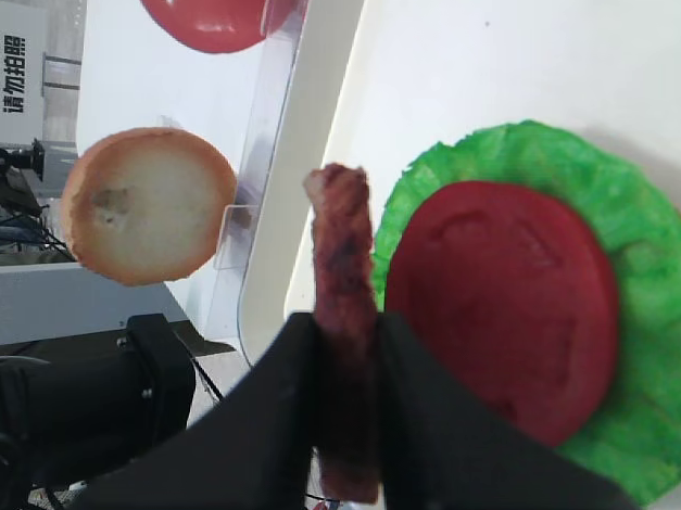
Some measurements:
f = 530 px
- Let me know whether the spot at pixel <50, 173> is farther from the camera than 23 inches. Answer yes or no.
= Yes.
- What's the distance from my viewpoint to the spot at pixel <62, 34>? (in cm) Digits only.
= 291.4
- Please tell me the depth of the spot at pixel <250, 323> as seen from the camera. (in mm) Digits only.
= 297
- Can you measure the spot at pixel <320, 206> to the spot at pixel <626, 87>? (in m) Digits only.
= 0.103
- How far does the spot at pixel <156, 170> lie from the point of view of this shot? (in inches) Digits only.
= 11.4
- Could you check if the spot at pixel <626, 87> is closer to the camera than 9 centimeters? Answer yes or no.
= No.
